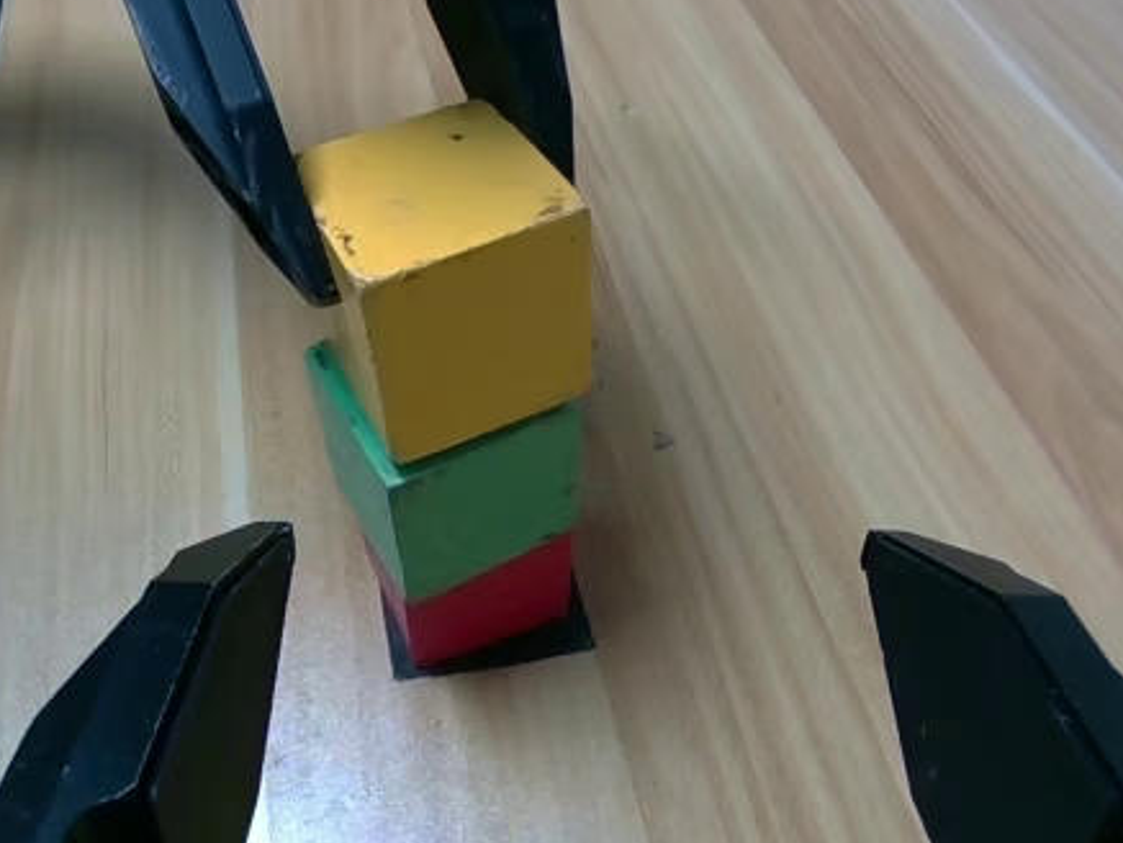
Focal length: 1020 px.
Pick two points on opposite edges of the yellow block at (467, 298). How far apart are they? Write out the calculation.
Real span ≈ 5.8 cm
Opposite edges: (416, 120), (503, 424)
Span in the image = √((503 − 416)² + (424 − 120)²) = 316 px
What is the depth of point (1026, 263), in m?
0.317
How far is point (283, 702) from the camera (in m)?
0.232
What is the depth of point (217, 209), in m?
0.341
